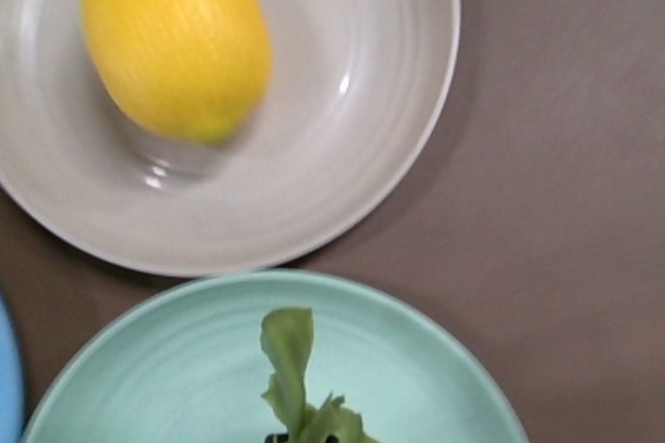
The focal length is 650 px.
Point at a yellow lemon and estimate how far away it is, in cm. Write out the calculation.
Position in the image: (175, 29)
Edges: (92, 57), (259, 2)
Size in pixels = √((259 - 92)² + (57 - 2)²) = 176 px
Physical size ≈ 5.9 cm
Distance = focal length × physical size / size in pixels = 650 × 5.9 / 176 = 21.8 cm
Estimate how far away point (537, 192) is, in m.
0.255
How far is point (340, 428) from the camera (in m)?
0.159
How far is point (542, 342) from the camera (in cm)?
25.1
